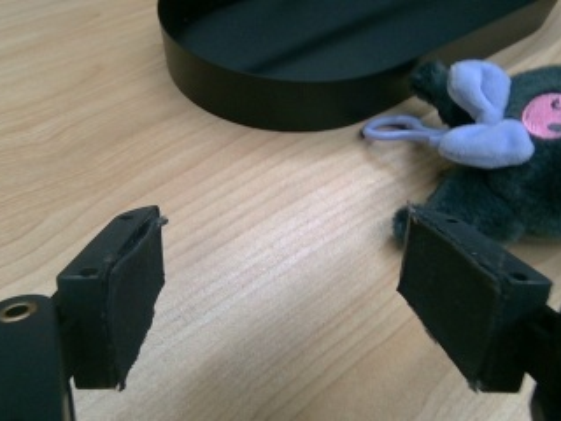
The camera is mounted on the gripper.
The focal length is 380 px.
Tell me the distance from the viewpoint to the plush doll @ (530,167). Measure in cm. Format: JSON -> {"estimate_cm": 14}
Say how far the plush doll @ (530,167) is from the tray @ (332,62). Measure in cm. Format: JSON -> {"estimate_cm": 13}
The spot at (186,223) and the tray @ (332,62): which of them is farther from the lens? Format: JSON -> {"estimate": "tray @ (332,62)"}
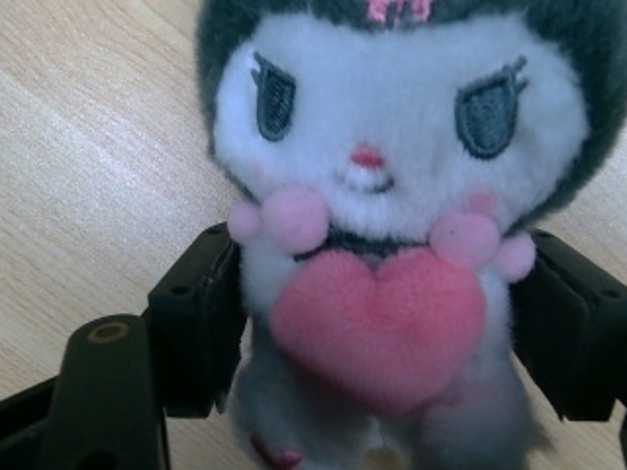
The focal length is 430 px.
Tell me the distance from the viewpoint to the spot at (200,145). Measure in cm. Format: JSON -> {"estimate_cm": 11}
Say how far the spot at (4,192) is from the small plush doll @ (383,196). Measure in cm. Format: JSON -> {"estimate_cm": 11}
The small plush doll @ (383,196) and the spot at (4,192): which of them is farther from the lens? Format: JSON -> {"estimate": "spot at (4,192)"}
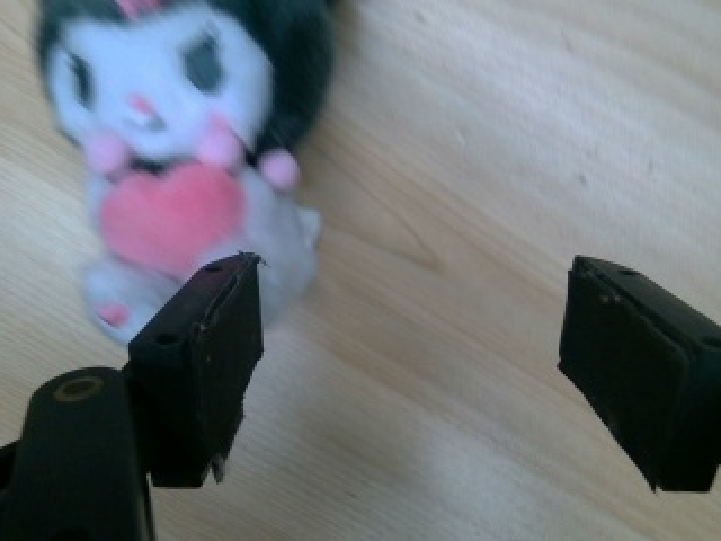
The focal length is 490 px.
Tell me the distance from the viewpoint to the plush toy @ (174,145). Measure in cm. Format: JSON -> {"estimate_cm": 11}
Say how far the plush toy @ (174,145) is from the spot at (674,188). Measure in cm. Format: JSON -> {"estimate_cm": 15}
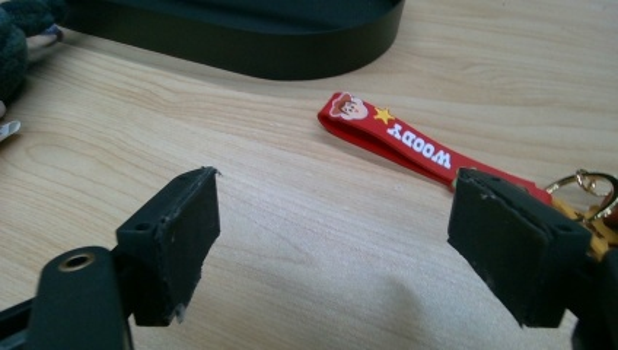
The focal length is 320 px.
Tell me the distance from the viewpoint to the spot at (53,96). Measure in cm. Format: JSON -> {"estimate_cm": 18}
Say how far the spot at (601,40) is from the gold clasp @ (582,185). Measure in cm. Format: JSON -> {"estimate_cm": 15}
